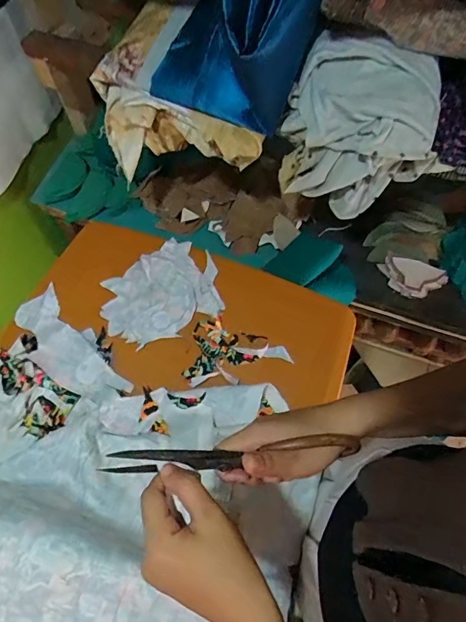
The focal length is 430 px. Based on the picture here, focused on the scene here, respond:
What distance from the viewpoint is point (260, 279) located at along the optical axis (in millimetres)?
681

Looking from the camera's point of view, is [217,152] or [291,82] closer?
[291,82]

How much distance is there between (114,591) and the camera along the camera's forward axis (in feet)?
1.415

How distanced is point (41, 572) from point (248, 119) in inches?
22.38

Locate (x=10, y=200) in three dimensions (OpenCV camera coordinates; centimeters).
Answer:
(-47.2, -23.6, 90.6)

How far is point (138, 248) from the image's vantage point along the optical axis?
696 millimetres

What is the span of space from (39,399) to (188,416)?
0.201 metres

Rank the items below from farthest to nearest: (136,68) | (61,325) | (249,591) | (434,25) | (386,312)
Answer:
1. (386,312)
2. (61,325)
3. (136,68)
4. (434,25)
5. (249,591)

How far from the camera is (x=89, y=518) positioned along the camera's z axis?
0.497 m

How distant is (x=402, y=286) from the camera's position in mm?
736

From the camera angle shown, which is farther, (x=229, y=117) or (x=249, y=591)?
(x=229, y=117)

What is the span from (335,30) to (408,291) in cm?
41.4

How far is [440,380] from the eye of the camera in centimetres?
37.2

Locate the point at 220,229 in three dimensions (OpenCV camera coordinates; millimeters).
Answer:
(-25, -157, 824)

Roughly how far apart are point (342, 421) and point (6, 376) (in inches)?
18.38

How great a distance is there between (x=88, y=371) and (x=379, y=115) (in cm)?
49.4

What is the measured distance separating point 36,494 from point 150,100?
513mm

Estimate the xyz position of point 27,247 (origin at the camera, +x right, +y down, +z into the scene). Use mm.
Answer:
(-464, -142, 962)

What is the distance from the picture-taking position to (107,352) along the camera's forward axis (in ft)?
2.008

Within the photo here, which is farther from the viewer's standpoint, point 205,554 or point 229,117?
point 229,117

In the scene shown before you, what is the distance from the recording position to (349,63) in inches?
20.37

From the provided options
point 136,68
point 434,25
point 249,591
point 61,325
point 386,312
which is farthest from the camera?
point 386,312

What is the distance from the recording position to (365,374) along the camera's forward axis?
129.5cm
